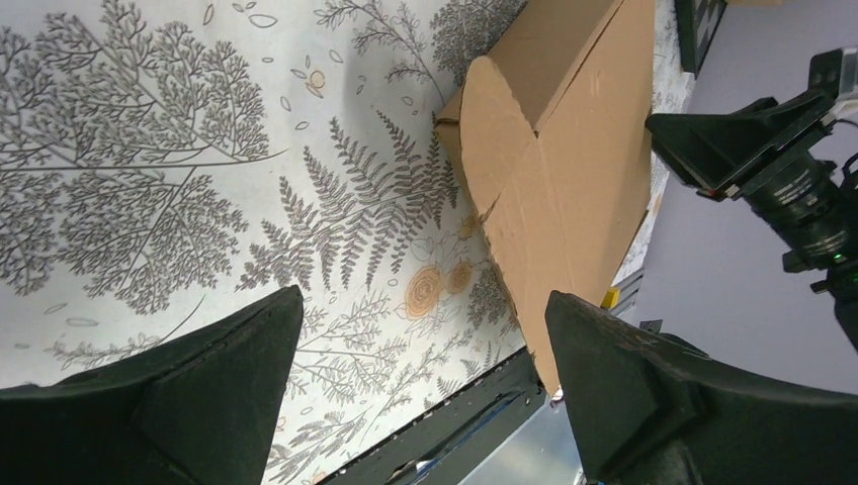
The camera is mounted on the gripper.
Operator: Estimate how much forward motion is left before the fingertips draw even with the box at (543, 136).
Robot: 0.11 metres
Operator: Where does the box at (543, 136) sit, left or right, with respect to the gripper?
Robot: Right
